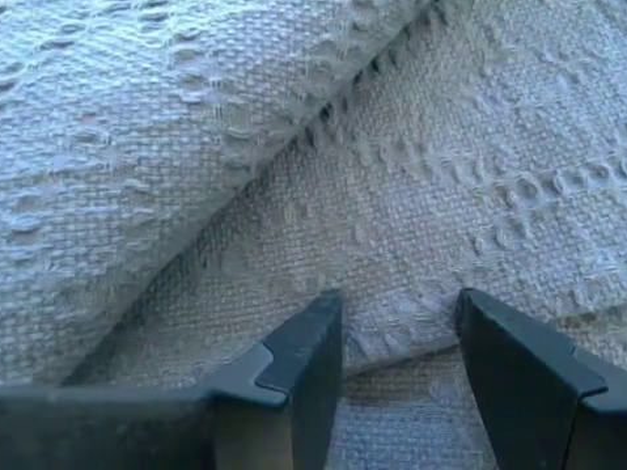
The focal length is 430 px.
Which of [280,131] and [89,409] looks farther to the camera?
[280,131]

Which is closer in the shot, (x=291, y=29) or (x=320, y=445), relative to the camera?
(x=320, y=445)

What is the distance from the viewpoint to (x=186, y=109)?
0.107 meters

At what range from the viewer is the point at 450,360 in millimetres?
111

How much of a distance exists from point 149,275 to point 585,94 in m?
0.137

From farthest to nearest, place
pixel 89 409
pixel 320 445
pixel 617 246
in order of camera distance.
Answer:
pixel 617 246 > pixel 320 445 > pixel 89 409

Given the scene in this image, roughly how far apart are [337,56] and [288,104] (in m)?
0.019

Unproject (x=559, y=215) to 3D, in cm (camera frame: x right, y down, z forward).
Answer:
(6.9, -0.5, 11.2)

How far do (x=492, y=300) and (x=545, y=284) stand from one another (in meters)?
0.027

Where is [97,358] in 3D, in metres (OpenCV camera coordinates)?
(-0.060, 0.035, 0.123)

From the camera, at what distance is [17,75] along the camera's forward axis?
0.116m

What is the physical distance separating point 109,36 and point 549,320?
0.452 feet

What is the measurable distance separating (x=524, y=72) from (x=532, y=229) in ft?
0.169

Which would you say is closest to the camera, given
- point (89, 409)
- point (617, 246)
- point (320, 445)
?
point (89, 409)

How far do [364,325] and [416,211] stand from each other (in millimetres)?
35

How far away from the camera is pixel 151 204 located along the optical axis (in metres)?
0.108

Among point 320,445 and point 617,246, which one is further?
point 617,246

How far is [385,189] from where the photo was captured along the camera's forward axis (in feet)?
0.403

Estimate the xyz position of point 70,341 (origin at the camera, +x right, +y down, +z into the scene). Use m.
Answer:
(-0.059, 0.026, 0.108)

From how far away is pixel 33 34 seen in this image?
120mm

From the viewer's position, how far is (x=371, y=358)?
0.111 meters

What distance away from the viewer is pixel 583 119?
120mm

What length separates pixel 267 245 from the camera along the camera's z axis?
0.409ft
